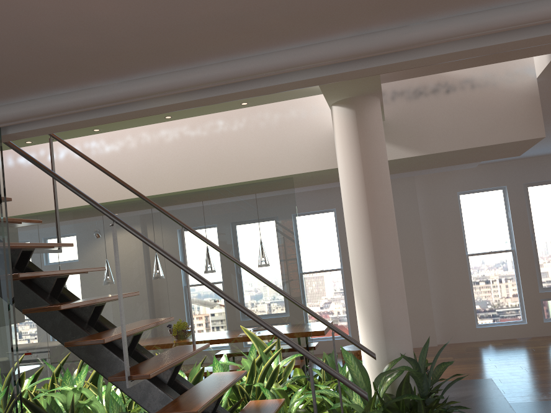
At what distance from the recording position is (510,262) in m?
8.48

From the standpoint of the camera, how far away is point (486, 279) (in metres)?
8.55

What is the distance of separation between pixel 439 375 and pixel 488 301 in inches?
215

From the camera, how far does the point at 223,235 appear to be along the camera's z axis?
15.2 ft

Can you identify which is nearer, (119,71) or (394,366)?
(119,71)

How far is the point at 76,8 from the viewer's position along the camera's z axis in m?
1.51

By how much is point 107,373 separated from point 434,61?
2039mm

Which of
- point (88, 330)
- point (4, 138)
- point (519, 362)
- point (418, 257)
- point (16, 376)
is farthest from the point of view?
point (418, 257)

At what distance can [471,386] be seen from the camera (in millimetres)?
4576

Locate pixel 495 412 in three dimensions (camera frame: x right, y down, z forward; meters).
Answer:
(1.54, 1.44, 3.83)

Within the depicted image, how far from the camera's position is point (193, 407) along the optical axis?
2.36m

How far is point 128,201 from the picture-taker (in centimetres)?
485

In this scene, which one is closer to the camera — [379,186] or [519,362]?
[379,186]

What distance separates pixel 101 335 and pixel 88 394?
1.30 metres

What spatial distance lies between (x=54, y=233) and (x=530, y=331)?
6.93 meters

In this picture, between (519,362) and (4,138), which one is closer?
(4,138)

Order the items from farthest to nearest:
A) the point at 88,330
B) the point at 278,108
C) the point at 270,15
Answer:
1. the point at 278,108
2. the point at 88,330
3. the point at 270,15

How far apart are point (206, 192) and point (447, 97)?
6.83ft

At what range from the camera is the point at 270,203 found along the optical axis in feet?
15.0

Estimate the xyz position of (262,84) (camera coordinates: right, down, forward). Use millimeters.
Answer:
(-49, -471, 2128)

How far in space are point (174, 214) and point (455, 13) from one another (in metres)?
3.34

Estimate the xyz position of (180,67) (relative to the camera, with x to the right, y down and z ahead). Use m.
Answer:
(-0.35, -0.51, 2.03)

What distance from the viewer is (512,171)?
8504 mm
